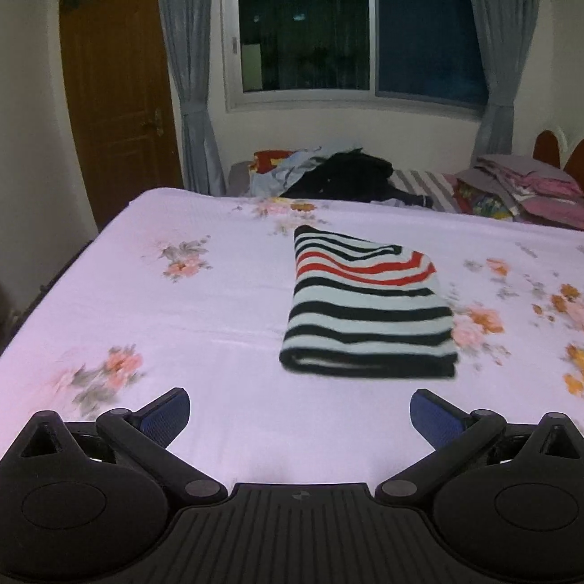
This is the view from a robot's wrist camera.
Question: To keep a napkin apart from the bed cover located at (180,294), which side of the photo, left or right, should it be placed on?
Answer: Right

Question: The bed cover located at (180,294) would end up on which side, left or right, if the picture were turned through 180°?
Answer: Right

